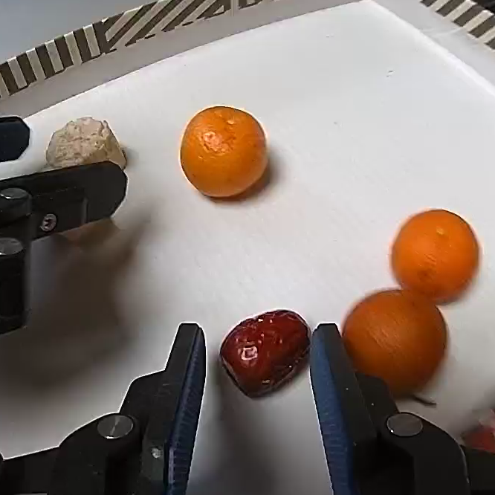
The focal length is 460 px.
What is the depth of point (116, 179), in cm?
14.4
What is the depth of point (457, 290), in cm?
13.7
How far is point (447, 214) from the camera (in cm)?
14.1
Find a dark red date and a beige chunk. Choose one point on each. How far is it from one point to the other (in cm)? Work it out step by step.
Dark red date: pixel (264, 347), depth: about 12.4 cm
Beige chunk: pixel (87, 140), depth: about 17.5 cm
Offset across the image: about 9.8 cm
Depth offset = 17.5 - 12.4 = 5.1 cm
Straight-line distance = sqrt(offset across the image^2 + depth offset^2) = sqrt(9.8^2 + 5.1^2) = 11.0 cm
